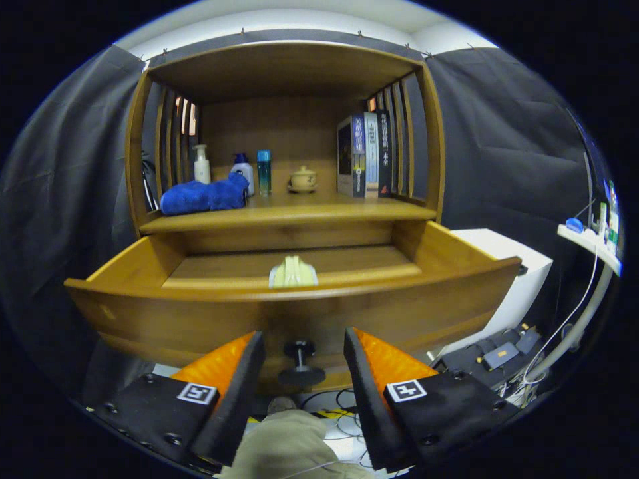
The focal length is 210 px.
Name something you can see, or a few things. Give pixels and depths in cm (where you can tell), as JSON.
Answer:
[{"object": "white box", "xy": [523, 286]}, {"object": "slim teal bottle", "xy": [263, 171], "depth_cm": 58.2}, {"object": "small lidded teacup", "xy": [303, 178], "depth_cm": 58.9}, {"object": "dark drawer knob", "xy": [299, 361]}, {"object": "wooden cabinet", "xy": [286, 72]}, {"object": "bench", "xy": [286, 213], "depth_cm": 34.2}]

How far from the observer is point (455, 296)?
0.158 metres

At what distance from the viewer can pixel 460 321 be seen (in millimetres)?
173

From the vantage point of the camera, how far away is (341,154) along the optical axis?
596mm

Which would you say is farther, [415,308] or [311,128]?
[311,128]

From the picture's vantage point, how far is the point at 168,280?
338 mm

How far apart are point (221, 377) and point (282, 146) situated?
691mm

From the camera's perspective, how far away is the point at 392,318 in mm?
152

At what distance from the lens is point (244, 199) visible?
0.433 metres

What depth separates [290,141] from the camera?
24.28 inches

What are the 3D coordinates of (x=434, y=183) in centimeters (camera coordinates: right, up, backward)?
(21.2, 11.6, -33.8)

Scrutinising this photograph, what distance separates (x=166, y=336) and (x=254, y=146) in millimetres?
652

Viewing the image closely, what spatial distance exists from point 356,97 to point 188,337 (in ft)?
2.629

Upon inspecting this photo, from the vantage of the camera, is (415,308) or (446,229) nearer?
(415,308)

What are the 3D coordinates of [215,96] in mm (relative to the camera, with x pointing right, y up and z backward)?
(-301, 496, -439)

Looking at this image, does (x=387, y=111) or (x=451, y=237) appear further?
(x=387, y=111)

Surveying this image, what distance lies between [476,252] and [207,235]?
51.5cm

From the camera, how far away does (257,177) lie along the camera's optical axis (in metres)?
0.634
